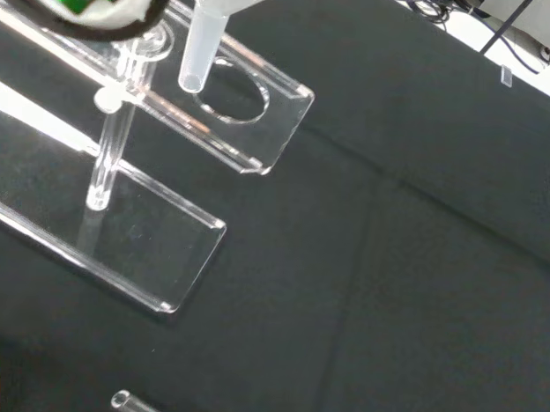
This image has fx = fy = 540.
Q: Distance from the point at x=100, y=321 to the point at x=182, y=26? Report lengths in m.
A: 0.218 m
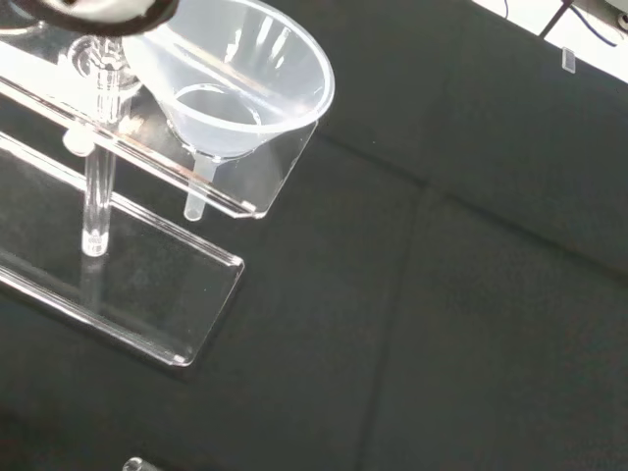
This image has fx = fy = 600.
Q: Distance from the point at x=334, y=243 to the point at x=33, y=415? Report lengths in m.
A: 0.256 m
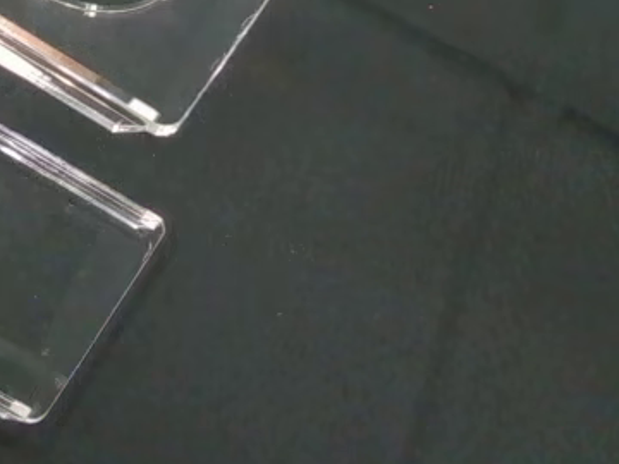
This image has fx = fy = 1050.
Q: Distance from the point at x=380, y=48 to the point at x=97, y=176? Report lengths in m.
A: 0.163 m
